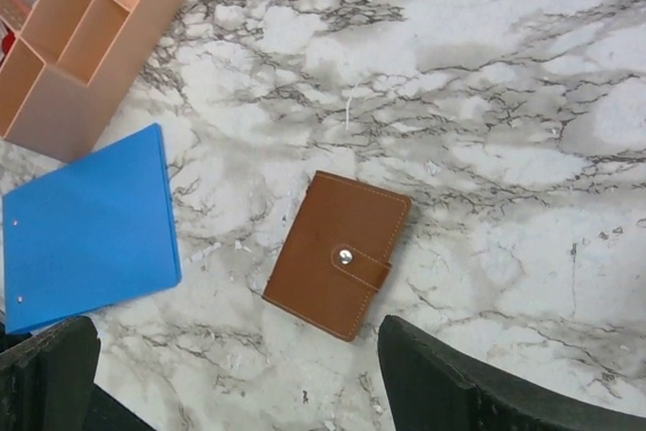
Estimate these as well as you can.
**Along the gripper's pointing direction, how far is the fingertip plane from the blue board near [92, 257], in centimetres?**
23.5

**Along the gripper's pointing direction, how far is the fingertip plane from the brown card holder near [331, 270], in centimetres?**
13.3

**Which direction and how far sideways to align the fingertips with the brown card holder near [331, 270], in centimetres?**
right by 6.0

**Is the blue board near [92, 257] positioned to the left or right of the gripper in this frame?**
left

